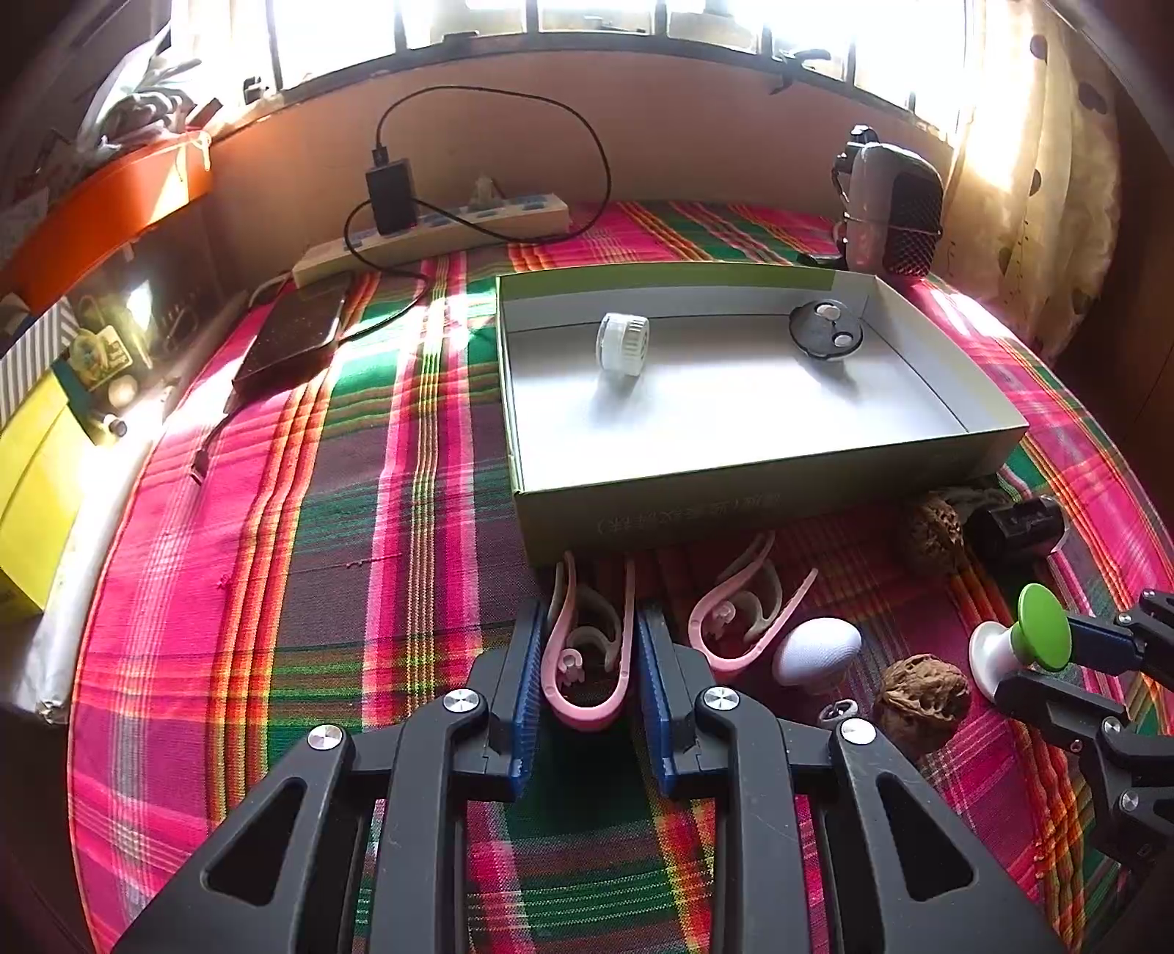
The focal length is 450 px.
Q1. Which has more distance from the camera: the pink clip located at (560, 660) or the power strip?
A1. the power strip

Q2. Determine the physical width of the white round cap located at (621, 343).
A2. 0.022 m

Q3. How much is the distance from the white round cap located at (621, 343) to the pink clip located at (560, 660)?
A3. 0.130 m

